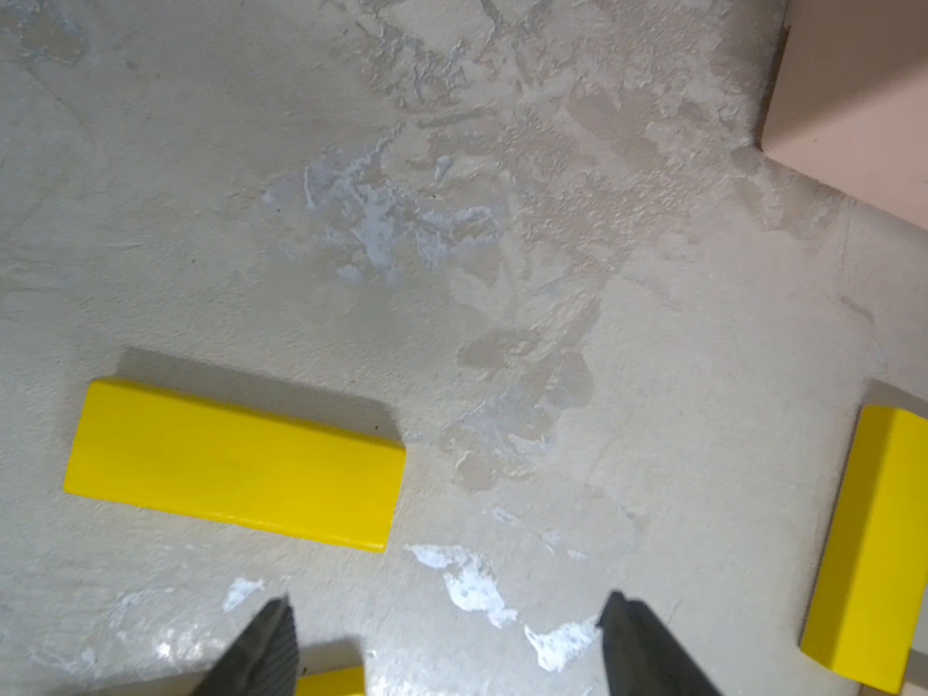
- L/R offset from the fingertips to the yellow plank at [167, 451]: Left 85 mm.
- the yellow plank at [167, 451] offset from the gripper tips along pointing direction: 56 mm.
